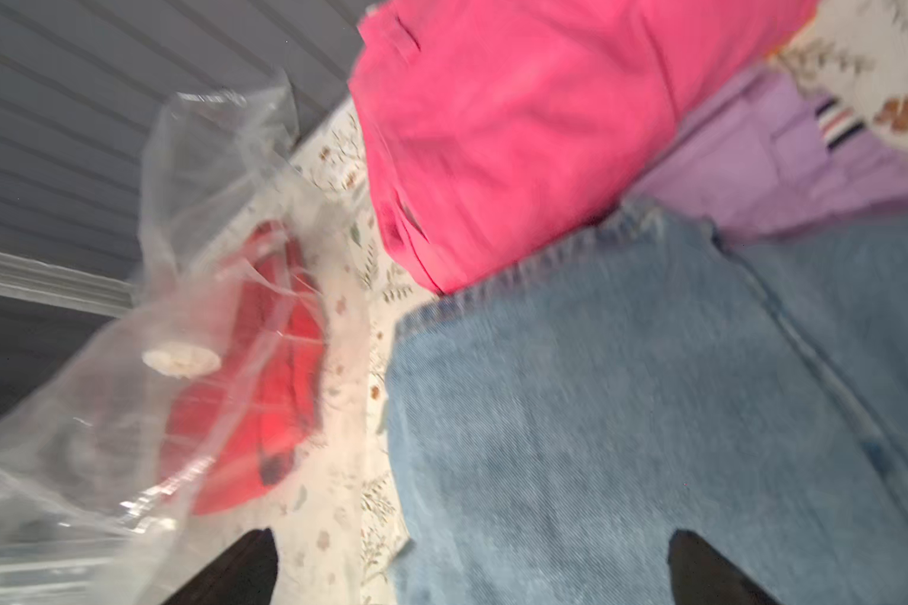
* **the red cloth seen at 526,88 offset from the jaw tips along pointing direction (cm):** 19
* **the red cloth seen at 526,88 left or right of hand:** right
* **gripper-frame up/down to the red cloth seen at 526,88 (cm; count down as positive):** -10
